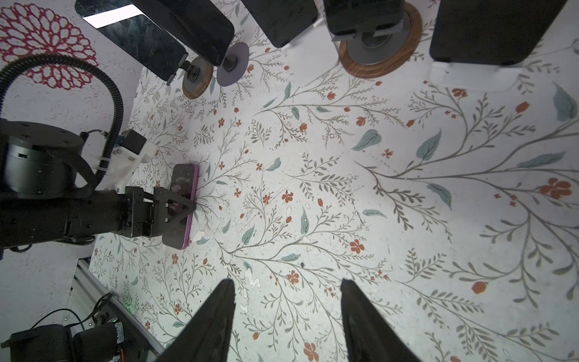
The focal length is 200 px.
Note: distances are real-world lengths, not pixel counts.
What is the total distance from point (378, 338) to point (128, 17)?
480 mm

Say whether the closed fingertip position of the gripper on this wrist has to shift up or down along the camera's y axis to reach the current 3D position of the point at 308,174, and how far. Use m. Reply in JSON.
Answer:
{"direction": "up", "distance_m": 0.052}

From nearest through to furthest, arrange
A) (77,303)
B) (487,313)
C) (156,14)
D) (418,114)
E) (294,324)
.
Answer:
(487,313), (418,114), (294,324), (156,14), (77,303)

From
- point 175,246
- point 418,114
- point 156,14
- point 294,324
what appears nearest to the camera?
point 418,114

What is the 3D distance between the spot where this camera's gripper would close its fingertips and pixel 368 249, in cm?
15.4

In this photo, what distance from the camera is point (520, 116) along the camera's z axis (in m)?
0.178

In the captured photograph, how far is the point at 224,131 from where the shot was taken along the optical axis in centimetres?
36.7

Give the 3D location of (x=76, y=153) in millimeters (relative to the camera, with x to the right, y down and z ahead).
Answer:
(-228, -22, 217)

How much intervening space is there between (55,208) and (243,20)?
0.405 m

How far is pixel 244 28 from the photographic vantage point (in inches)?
15.48

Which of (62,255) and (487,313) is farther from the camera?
(62,255)

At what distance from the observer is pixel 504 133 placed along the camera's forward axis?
18.2 centimetres

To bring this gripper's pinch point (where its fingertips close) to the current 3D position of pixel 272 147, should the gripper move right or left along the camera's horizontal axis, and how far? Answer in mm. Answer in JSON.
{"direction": "left", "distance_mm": 23}

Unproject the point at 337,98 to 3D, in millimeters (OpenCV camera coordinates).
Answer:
(67, -96, 268)

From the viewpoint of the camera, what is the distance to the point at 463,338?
6.72 inches

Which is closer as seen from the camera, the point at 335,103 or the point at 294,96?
the point at 335,103

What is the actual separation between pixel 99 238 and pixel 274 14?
0.656 metres

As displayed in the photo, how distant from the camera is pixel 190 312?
1.080ft

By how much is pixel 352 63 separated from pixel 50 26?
28.59 inches

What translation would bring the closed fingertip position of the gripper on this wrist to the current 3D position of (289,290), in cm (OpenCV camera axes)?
(0.3, 8.5, 15.9)

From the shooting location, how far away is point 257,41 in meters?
0.366

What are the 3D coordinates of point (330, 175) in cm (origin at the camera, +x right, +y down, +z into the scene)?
(5.3, 0.0, 25.4)

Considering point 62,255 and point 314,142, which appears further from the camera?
point 62,255

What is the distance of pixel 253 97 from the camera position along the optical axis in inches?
13.68

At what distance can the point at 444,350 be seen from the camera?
0.574ft

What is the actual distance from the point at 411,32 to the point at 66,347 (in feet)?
2.111

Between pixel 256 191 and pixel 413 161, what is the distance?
0.206 m
